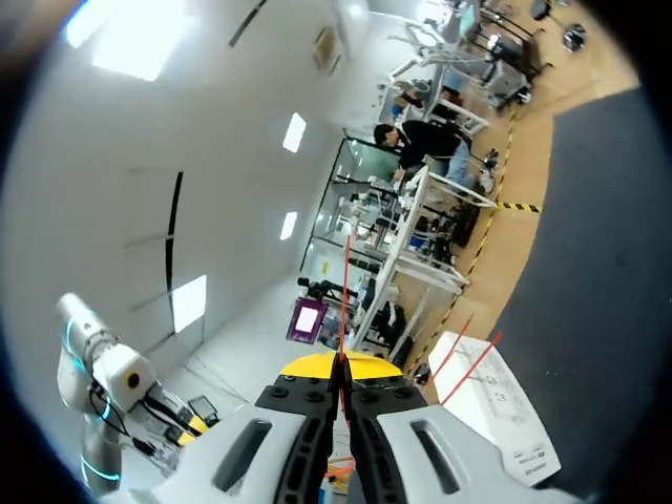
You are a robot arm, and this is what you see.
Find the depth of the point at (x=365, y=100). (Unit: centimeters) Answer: About 365.5 centimeters.
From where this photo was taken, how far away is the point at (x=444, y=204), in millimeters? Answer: 3055 millimeters from the camera.
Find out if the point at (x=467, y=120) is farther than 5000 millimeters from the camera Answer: No.
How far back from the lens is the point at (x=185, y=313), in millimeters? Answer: The depth is 2084 millimeters.
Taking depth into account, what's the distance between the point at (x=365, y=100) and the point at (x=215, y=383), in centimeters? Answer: Looks like 542.4 centimeters.
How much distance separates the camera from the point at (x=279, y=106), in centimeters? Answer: Somewhere near 240.4 centimeters.
